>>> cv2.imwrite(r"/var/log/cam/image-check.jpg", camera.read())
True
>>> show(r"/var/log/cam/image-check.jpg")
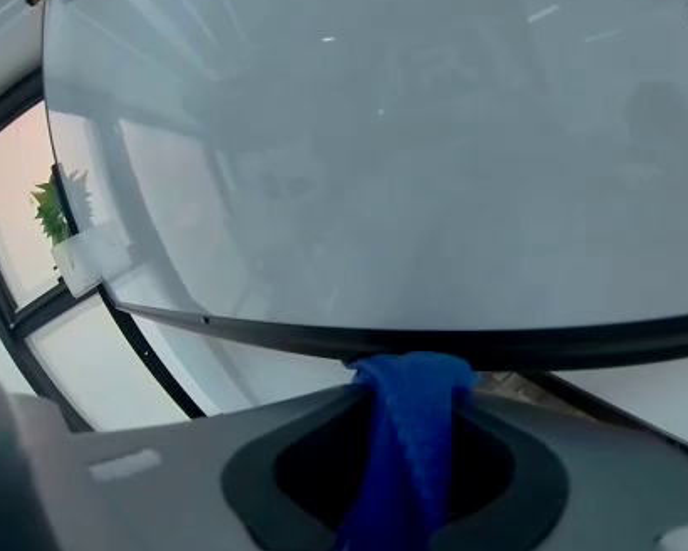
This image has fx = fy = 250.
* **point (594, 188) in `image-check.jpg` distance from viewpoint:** 53 mm
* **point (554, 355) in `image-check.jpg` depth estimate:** 79 mm
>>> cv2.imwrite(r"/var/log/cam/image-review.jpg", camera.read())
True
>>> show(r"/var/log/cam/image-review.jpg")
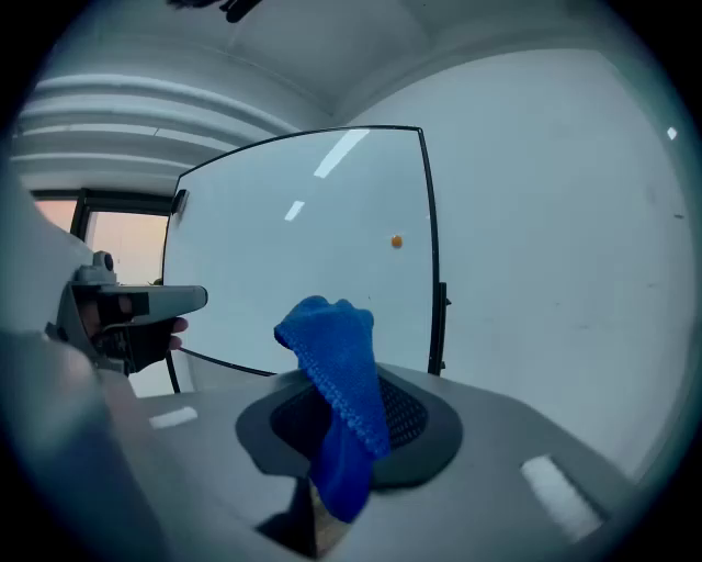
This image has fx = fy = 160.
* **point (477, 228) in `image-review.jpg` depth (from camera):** 437 mm
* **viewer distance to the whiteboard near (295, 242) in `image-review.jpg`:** 485 mm
